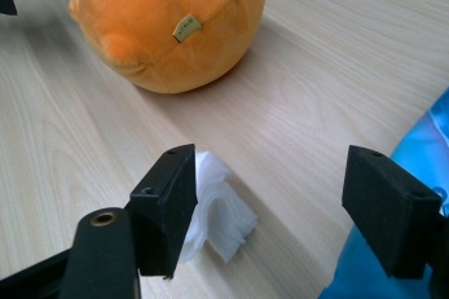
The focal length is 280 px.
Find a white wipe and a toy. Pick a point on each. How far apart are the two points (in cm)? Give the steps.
White wipe: at (223, 224), depth ≈ 16.4 cm
Toy: at (170, 35), depth ≈ 17.7 cm
Gap in the image plane ≈ 12.0 cm
Depth gap = 17.7 - 16.4 = 1.3 cm
Straight-line distance = √(gap in the image plane² + depth gap²) = √(12.0² + 1.3²) = 12.1 cm
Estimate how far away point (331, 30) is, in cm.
26.8
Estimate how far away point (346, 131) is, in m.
0.201
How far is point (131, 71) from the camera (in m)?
0.186
